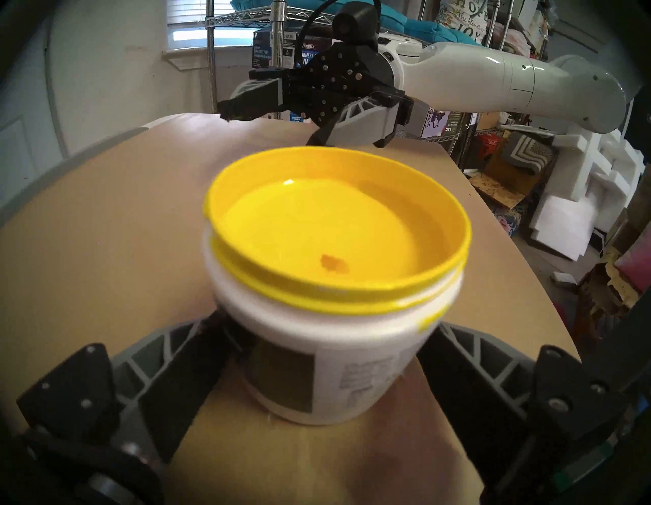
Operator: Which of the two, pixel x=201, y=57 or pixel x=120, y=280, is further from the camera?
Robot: pixel x=201, y=57
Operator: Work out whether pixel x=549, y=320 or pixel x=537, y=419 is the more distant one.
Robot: pixel x=549, y=320
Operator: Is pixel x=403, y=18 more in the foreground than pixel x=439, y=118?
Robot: yes
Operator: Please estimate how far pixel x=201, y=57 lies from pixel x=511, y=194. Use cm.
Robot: 200.5
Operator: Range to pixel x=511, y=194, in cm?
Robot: 163.7
